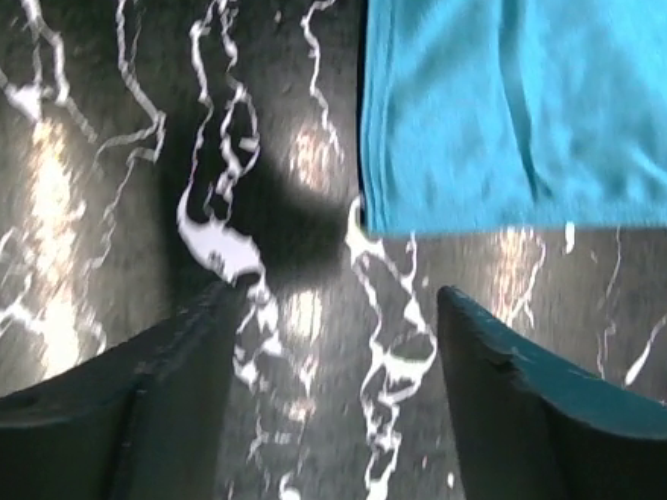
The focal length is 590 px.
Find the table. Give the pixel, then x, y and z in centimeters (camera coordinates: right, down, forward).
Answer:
[335,312], at (0.1, 2.1, 20.5)

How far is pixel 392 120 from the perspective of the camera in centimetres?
19.3

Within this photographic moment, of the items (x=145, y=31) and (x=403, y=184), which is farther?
(x=403, y=184)

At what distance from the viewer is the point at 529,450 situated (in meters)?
0.083

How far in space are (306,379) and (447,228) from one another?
7.2 centimetres

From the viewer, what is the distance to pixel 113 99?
17.2cm

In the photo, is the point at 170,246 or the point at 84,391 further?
the point at 170,246

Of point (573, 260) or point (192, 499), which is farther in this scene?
point (573, 260)

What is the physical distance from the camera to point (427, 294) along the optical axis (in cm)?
21.2

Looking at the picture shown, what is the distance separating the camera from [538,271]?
0.221 m

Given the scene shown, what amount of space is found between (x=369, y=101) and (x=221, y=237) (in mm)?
65

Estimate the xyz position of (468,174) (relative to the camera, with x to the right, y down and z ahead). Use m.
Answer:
(0.047, -0.026, 0.204)

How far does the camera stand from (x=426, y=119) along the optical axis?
196 millimetres

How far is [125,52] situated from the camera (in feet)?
0.559

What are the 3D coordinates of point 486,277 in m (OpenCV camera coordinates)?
(0.056, 0.010, 0.216)

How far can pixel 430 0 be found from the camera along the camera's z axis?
0.186 m

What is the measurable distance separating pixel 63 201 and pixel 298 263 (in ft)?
0.244

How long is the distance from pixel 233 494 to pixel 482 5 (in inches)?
7.42
